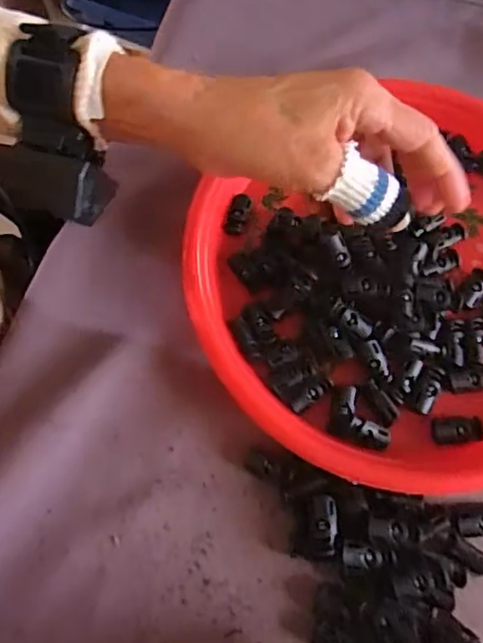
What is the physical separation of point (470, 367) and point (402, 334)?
44 mm

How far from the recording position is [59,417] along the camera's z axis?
34.4cm

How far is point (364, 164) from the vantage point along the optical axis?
253 mm

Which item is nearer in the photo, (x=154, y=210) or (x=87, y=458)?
(x=87, y=458)

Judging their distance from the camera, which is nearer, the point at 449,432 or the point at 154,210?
the point at 449,432

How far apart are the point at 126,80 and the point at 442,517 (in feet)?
0.888

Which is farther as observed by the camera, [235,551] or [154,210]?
[154,210]

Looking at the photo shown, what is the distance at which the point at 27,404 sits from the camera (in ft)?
1.131

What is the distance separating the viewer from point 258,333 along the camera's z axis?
0.355 meters

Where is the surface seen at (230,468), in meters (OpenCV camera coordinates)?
(-0.006, 0.079, 0.347)

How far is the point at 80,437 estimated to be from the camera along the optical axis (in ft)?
1.131

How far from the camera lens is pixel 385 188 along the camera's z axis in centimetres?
25.7

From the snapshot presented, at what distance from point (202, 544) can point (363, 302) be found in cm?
15.6

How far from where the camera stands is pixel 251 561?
33.2 centimetres

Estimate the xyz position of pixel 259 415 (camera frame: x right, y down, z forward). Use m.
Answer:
(0.010, 0.048, 0.327)

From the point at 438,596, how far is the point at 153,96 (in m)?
0.278

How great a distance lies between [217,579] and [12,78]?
27.3 cm

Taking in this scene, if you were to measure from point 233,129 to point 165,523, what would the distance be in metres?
0.213

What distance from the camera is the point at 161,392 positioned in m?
0.352

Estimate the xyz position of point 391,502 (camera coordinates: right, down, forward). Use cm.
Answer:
(7.9, 9.1, 32.9)

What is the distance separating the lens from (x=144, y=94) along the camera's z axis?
25.2 cm
